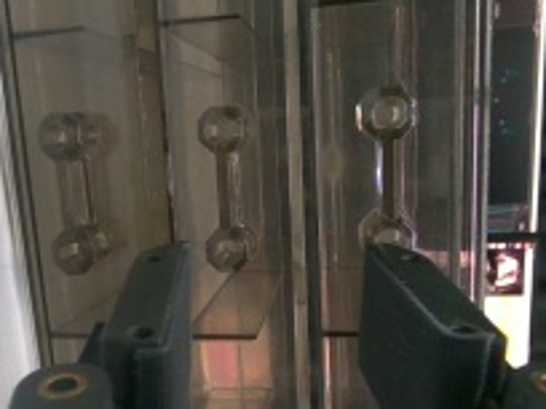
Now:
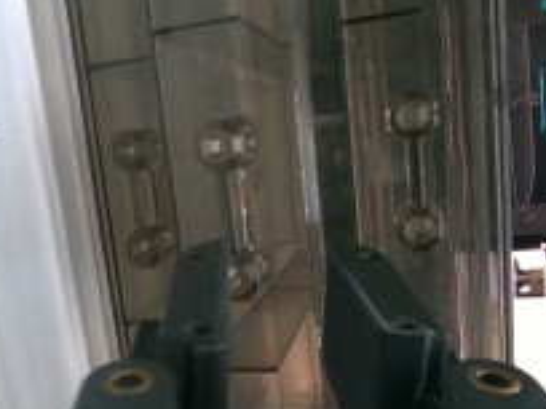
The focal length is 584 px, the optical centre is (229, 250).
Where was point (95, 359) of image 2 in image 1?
[12, 379]
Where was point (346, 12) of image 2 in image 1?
out of view
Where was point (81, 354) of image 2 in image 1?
out of view
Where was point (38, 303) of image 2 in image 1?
out of view
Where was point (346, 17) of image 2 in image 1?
out of view
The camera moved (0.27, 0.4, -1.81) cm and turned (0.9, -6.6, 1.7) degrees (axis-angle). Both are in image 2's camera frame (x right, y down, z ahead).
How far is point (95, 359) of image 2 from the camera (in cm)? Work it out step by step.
Same point in image 1: (12, 379)
Lens distortion: small
With the camera's turn undone = (12, 379) rotated by (-0.9, 6.6, -1.7) degrees = (89, 389)
Disparity in y = 389 - 359 = 30 px
Pixels from centre = 389 - 250 = 139 px
Depth = (focal length × move down - pixels from centre × move ahead) / disparity = (584 × 0.4 - 139 × (-1.81)) / 30 = (233.6 - (-251.59)) / 30 = 485.19 / 30 = 16.2 cm
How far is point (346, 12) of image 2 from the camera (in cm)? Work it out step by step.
Same point in image 1: out of view, so can't triangulate
Depth by eye ≈ 12.0 cm
